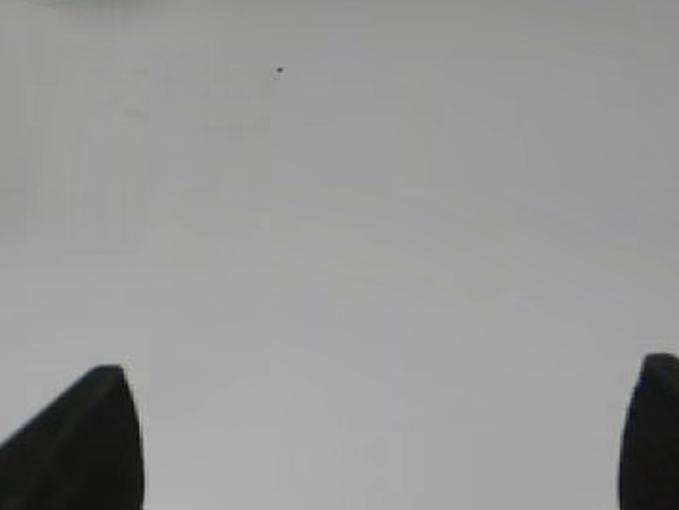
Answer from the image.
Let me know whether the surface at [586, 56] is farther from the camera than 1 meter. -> No
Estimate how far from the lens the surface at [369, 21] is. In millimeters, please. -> 496 millimeters
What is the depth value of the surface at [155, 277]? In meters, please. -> 0.41 meters
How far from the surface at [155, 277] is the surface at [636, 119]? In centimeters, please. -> 24 centimeters
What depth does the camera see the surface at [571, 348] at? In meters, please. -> 0.38 meters
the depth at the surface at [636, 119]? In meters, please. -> 0.45 meters
